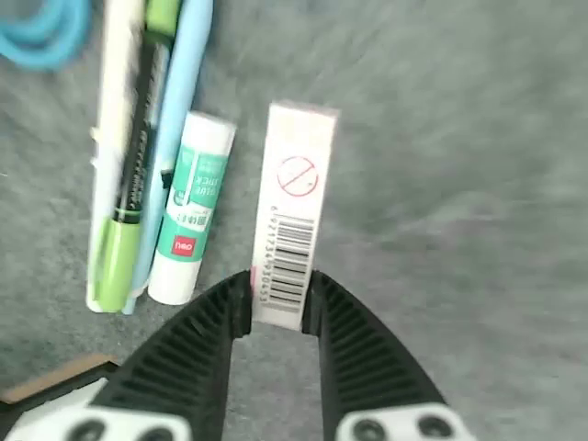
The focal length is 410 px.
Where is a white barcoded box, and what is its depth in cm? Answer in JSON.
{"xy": [292, 221], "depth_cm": 11.8}
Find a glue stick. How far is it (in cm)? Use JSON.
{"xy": [191, 207], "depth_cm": 17.5}
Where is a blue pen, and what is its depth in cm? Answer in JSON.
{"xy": [185, 83], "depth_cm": 16.9}
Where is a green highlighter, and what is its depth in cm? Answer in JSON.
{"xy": [130, 184], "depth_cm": 17.3}
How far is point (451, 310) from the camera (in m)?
0.214
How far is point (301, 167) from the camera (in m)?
0.112
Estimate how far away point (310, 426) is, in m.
0.225
